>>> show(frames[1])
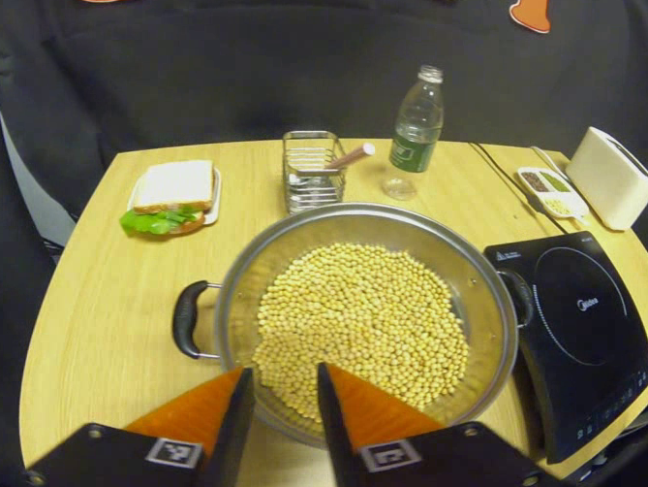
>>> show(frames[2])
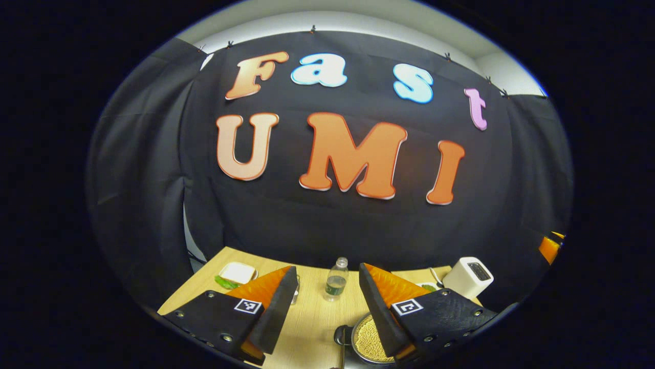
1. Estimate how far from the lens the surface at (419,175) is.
584 millimeters.
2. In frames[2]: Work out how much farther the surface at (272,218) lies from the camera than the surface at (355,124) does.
131 millimeters.
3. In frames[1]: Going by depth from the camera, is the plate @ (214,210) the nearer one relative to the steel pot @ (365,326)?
No.
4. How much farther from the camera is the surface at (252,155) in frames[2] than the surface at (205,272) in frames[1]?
279 millimeters.
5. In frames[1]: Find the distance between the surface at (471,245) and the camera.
302 millimeters.
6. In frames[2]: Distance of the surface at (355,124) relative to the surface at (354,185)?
257 millimeters.
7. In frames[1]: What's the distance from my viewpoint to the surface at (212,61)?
422 millimeters.
